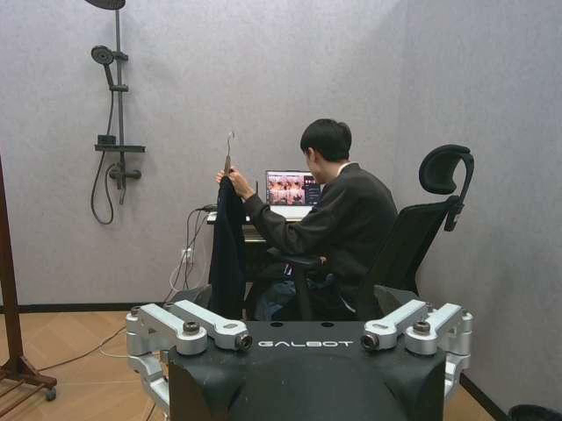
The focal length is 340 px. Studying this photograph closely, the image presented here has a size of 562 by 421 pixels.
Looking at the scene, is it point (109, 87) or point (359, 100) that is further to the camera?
point (359, 100)

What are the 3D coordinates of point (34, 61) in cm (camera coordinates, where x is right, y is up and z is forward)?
(-146.5, 91.5, 205.9)

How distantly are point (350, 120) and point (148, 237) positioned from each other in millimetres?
1562

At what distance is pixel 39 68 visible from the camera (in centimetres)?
206.8

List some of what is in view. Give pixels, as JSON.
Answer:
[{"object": "garment", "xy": [230, 250]}]

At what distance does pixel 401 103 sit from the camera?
89.96 inches

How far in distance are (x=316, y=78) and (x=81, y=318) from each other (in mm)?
2202

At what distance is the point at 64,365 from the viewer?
1769 mm

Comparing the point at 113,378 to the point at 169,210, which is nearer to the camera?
the point at 113,378

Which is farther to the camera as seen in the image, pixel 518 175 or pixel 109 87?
pixel 109 87

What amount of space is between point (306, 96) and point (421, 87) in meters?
0.703

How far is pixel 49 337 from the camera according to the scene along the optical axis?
2.012m

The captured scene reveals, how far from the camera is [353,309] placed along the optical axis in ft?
4.306

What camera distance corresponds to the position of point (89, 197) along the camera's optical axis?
2.216 meters

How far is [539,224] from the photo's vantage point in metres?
1.274

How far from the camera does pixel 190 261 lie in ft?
7.676

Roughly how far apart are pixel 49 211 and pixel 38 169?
274 mm

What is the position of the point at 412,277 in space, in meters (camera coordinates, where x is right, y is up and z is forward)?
(0.544, -0.261, 1.385)
